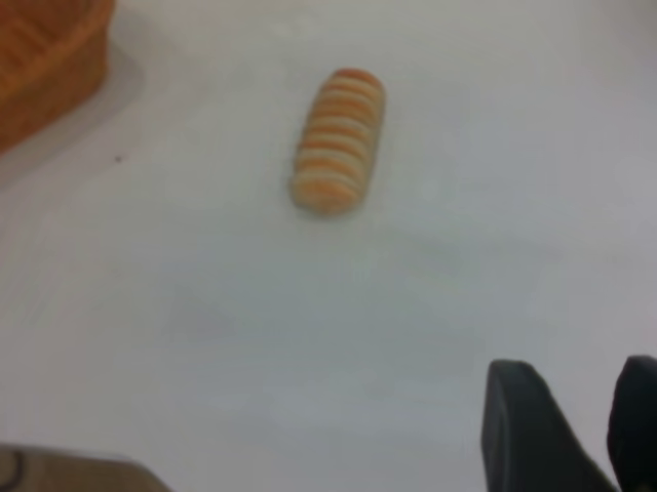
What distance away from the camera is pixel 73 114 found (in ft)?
1.770

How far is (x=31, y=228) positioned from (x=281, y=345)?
8.63 inches

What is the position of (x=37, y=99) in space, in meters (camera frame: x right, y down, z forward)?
(-0.218, -0.116, 0.481)

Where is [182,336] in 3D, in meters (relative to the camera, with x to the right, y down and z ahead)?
(-0.101, 0.062, 0.449)

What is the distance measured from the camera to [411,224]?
49.4 centimetres

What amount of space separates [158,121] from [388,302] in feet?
0.842

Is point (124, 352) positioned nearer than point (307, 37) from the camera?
Yes

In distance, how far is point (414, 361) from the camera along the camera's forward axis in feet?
1.443

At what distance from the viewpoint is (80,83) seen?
50.8 cm

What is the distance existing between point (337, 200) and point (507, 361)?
0.563ft

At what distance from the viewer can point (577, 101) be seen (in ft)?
1.819

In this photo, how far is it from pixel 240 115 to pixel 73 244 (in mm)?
178

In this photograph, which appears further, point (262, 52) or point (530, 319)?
point (262, 52)

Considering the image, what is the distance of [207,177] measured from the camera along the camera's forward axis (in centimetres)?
51.5

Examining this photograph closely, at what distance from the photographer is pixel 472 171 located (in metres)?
0.518

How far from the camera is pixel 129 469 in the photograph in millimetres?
405

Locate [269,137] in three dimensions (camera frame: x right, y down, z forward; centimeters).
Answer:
(-4.6, -9.8, 53.6)

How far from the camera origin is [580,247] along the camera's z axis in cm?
48.3

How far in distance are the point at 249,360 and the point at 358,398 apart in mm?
81

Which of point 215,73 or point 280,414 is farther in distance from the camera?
point 215,73

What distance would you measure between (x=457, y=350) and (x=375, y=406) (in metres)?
0.072
